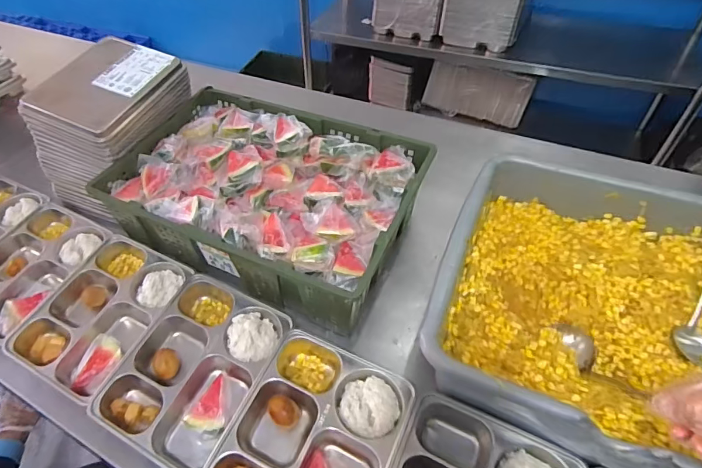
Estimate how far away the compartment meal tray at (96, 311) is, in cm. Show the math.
Edge pixels: (149, 249), (43, 378)
Actual span ≈ 30.5 cm
Span in pixels = sqrt((149 - 43)^2 + (378 - 249)^2) = 167 px
Focal length ≈ 450 px
Depth = focal length * actual span / span in pixels = 450 * 30.5 / 167 = 82.2 cm
